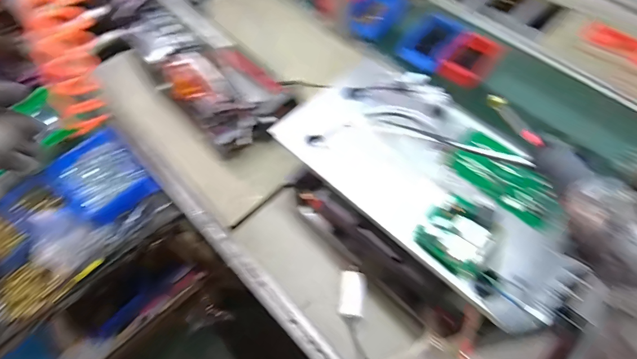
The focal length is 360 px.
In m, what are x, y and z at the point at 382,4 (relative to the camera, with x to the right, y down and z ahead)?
(0.190, -0.517, 1.066)

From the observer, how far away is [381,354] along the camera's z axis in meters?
0.780

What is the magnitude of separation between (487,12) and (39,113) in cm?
129.2

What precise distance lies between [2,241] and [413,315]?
91.4 centimetres

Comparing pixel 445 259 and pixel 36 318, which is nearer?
pixel 445 259

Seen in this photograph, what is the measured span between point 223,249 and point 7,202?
0.488 m

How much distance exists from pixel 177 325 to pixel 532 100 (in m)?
1.360

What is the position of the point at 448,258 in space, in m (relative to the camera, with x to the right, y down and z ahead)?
(0.170, 0.104, 0.471)

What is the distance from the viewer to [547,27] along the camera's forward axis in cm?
109.0

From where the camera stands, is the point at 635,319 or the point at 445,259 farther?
the point at 445,259

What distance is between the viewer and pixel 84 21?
1240 mm

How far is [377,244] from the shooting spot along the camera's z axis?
654 mm

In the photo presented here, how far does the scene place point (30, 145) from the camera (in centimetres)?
33.0

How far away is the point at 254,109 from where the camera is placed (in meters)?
0.838

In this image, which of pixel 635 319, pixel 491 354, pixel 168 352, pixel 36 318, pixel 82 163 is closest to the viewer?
pixel 635 319

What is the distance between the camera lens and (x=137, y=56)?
3.513 feet

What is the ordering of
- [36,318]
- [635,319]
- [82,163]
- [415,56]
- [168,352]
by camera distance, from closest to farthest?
[635,319] < [36,318] < [82,163] < [415,56] < [168,352]

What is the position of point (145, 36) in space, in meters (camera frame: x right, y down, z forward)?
(-0.486, -0.402, 1.011)

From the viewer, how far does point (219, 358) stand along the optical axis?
133.3cm

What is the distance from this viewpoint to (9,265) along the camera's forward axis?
751 millimetres

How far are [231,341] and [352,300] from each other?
0.764 metres

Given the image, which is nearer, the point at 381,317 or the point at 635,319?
the point at 635,319

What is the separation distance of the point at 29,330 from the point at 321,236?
0.629 m
